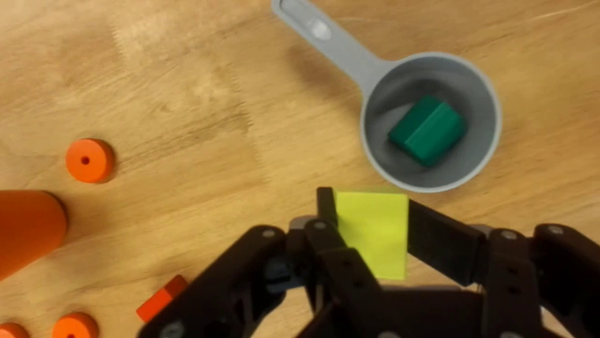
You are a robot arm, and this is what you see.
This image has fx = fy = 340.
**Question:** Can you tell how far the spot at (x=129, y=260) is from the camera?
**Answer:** 30.0 cm.

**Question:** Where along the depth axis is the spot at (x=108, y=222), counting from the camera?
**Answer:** 29.8 cm.

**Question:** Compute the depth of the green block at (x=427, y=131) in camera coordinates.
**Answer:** 23.8 cm.

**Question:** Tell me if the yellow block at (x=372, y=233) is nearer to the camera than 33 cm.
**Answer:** Yes.

